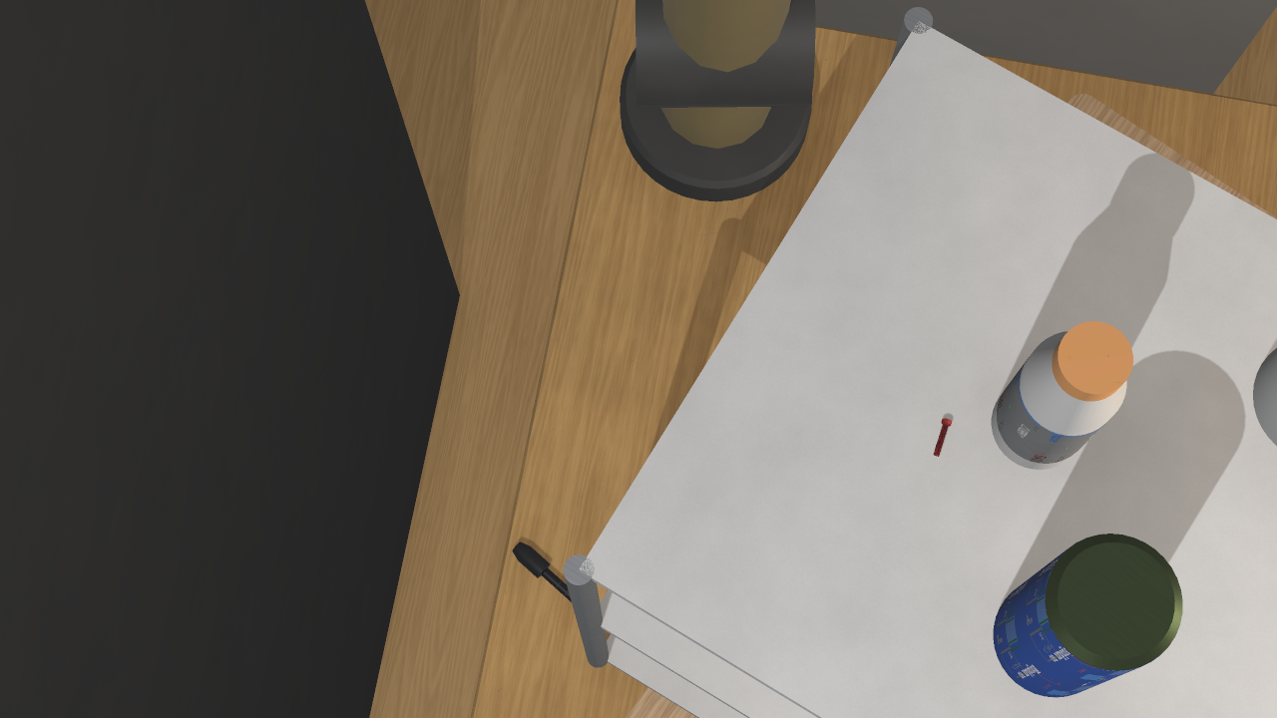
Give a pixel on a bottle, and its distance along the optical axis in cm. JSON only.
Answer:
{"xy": [1063, 395], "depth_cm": 85.4}

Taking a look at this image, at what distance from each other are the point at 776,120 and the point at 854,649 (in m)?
0.521

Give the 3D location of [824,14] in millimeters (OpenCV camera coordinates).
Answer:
(174, -323, 1975)

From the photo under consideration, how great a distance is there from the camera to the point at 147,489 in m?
1.207

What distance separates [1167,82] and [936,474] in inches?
44.45

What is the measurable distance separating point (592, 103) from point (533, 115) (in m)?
0.069

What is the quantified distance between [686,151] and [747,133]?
0.137ft

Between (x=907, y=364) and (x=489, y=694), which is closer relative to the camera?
(x=907, y=364)

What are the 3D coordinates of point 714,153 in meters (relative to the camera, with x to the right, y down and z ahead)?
(0.050, -0.134, 1.369)

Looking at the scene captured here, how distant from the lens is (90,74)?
0.980 metres

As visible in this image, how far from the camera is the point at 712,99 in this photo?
1.253m

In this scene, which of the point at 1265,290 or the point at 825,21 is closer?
the point at 1265,290

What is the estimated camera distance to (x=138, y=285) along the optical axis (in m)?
1.117

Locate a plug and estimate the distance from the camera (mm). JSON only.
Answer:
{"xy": [539, 566], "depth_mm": 1328}

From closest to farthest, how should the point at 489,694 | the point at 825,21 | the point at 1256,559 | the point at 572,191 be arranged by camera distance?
the point at 1256,559 < the point at 489,694 < the point at 825,21 < the point at 572,191

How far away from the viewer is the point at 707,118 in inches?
51.91

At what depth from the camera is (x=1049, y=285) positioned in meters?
0.977

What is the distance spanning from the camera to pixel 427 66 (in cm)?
242.5

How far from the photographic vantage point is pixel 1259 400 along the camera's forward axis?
954mm
